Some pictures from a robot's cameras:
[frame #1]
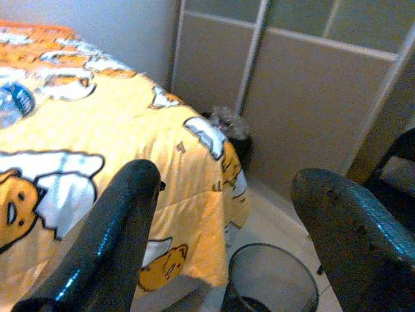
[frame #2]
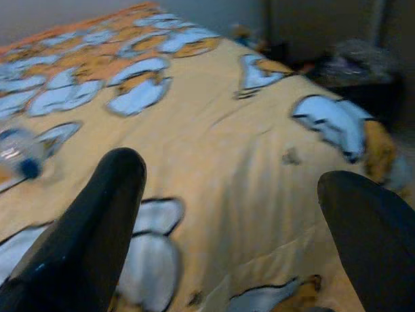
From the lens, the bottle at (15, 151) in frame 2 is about 38 cm away.
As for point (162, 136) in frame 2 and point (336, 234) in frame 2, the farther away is point (162, 136) in frame 2.
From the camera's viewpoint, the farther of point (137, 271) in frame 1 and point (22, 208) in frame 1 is point (22, 208) in frame 1.
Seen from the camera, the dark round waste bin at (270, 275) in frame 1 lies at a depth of 83 cm.
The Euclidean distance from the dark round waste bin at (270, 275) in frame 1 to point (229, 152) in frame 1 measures 46 cm.
